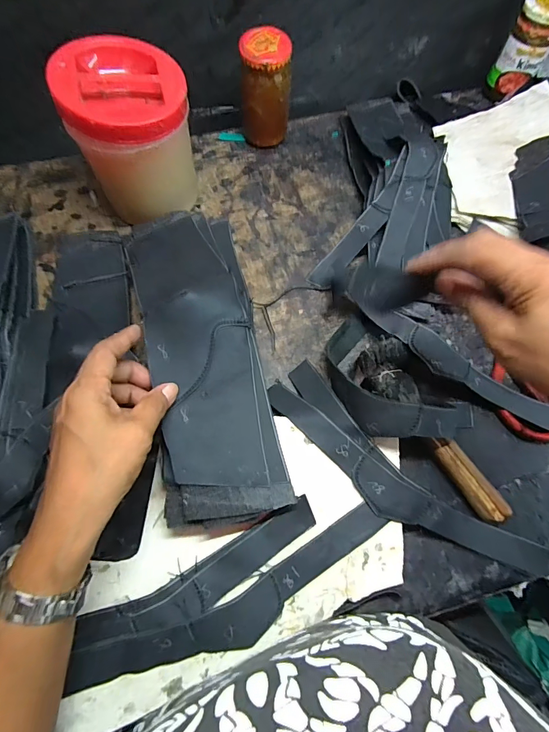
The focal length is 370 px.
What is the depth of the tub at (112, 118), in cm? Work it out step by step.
Edges: (125, 36), (126, 223)
True size ≈ 20.4 cm
Size in pixels = sqrt((126 - 125)^2 + (223 - 36)^2) = 187 px
Depth = focal length * true size / size in pixels = 370 * 20.4 / 187 = 40.4 cm
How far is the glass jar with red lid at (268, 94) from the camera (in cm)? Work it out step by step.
Edges: (265, 25), (265, 148)
True size ≈ 15.6 cm
Size in pixels = 148 - 25 = 123 px
Depth = focal length * true size / size in pixels = 370 * 15.6 / 123 = 46.9 cm
